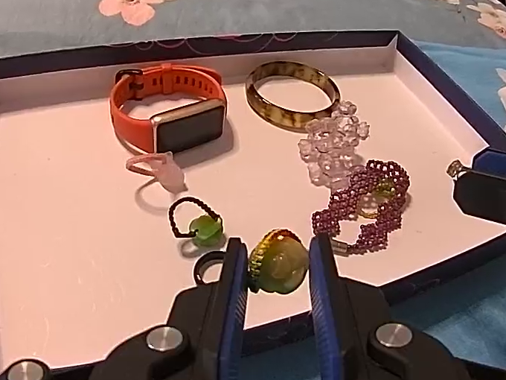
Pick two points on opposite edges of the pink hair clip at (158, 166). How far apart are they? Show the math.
Physical size ≈ 2.6 cm
Endpoints: (137, 155), (184, 180)
Size in pixels = √((184 − 137)² + (180 − 155)²) = 53 px
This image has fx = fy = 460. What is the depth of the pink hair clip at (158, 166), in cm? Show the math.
Distance = focal length × physical size ÷ size in pixels = 460 × 2.6 ÷ 53 = 22.6 cm
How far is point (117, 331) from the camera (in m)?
0.161
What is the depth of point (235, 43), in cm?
29.2
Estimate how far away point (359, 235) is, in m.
0.223
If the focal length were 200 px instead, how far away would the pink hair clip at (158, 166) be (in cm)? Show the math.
Distance = focal length × physical size ÷ size in pixels = 200 × 2.6 ÷ 53 = 9.8 cm
